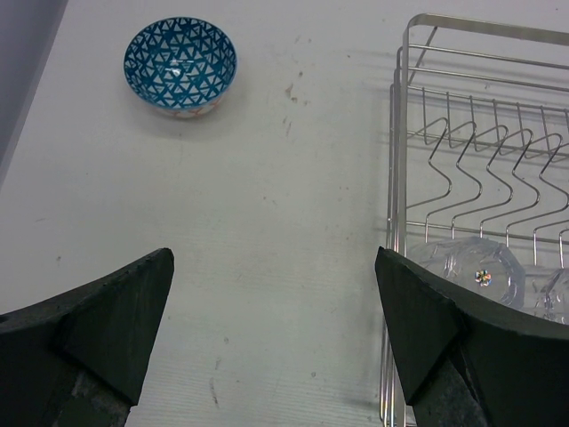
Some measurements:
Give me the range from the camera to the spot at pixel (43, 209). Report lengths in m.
0.365m
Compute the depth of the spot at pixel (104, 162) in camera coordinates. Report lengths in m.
0.384m
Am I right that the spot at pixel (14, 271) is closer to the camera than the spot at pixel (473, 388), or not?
No
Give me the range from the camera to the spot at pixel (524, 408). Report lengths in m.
0.062m
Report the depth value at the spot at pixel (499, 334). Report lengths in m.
0.068m
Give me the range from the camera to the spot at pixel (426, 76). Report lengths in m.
0.445m
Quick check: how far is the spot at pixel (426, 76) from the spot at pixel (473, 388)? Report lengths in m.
0.449m
